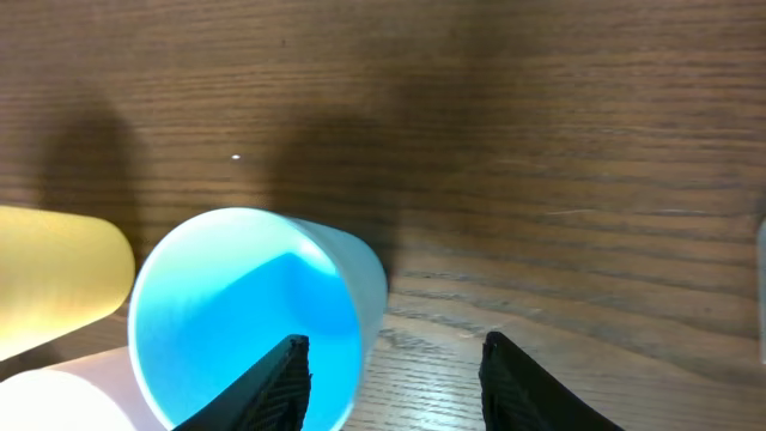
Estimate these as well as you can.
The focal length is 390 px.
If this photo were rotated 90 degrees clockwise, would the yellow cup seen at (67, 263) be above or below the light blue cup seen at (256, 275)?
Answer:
above
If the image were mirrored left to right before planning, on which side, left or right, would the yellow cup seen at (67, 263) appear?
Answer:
right
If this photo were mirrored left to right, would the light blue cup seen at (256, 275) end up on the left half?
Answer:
no
